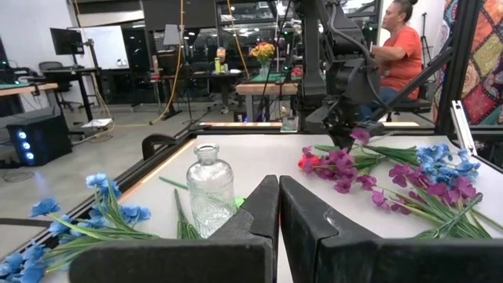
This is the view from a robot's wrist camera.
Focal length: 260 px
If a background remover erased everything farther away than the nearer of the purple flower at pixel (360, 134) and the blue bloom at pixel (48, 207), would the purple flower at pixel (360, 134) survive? no
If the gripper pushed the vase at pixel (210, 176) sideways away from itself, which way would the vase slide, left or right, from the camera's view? left
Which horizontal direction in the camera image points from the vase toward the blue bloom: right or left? left
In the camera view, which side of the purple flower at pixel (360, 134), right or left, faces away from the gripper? right
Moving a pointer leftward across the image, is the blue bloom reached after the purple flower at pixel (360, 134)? yes
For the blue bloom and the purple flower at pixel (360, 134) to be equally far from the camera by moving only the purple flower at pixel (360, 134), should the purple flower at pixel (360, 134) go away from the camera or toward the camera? toward the camera
